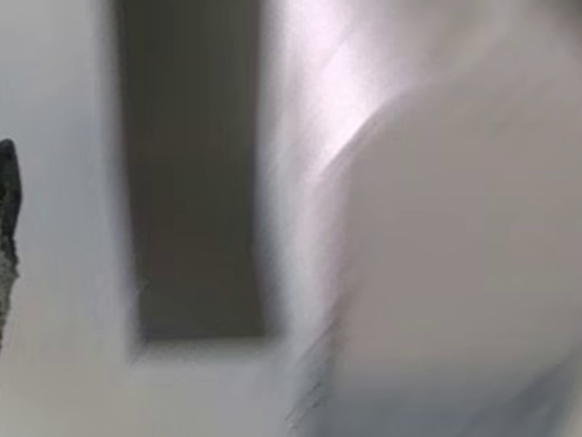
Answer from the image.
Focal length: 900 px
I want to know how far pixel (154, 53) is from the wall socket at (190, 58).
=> About 0.005 meters
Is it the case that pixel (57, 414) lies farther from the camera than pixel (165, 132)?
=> Yep
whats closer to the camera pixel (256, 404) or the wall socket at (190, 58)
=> The wall socket at (190, 58)
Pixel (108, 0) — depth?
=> About 0.116 meters
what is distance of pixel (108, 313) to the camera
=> About 0.160 meters
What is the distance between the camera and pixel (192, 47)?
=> About 0.121 meters
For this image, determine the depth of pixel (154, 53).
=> About 0.121 meters
